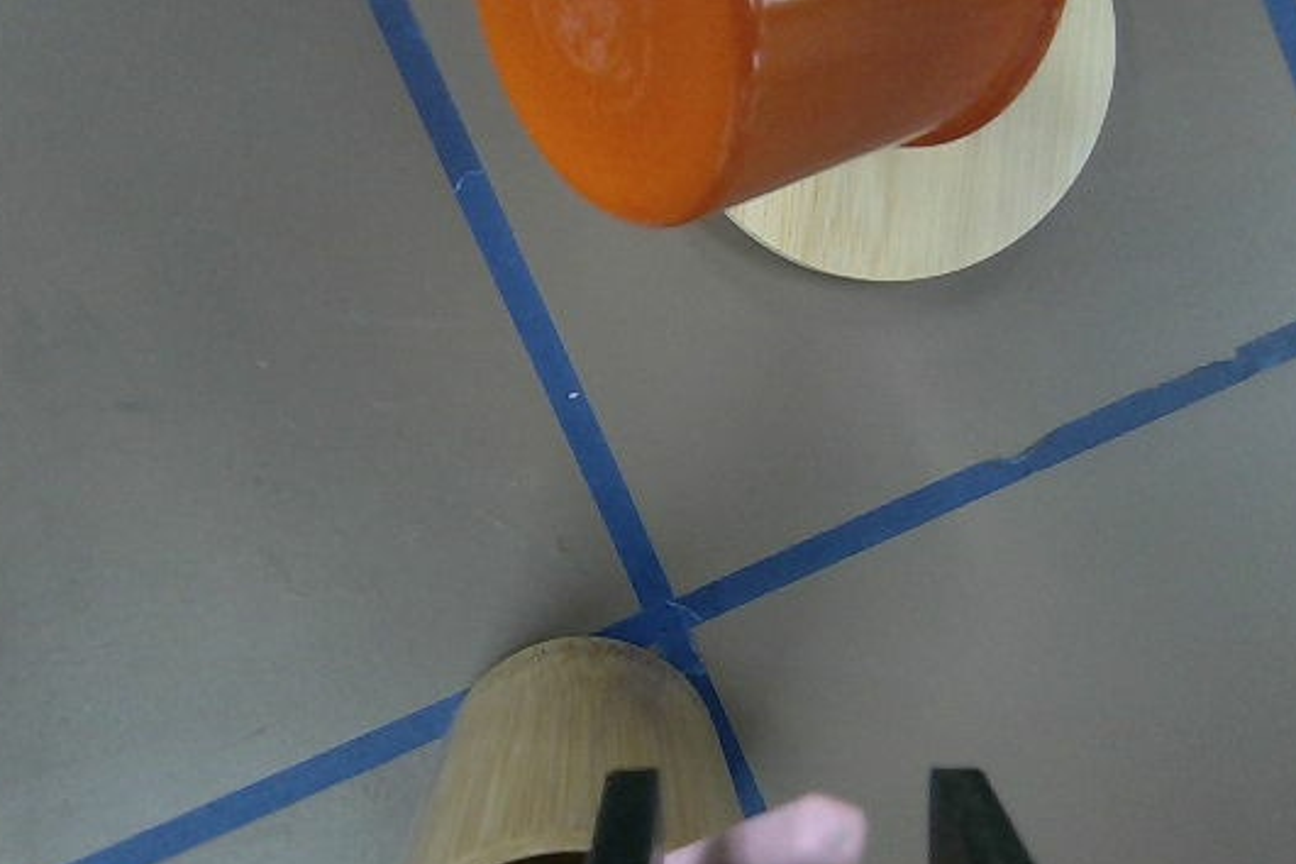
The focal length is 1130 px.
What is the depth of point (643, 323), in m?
0.320
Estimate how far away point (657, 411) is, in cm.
32.2
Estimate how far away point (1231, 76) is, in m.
0.331
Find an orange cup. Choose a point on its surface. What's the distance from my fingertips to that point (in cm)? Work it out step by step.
Where the fingertips would meet: pixel (796, 843), depth ≈ 16.0 cm
Orange cup: pixel (723, 18), depth ≈ 14.8 cm
Ahead = object depth - fingertip depth = 14.8 - 16.0 = -1.2 cm
Right of the fingertips ≈ -1.0 cm
Down from the fingertips ≈ -11.3 cm
Total distance = √(ahead² + right² + down²) = √((-1.2)² + (-1.0)² + (-11.3)²) = 11.4 cm
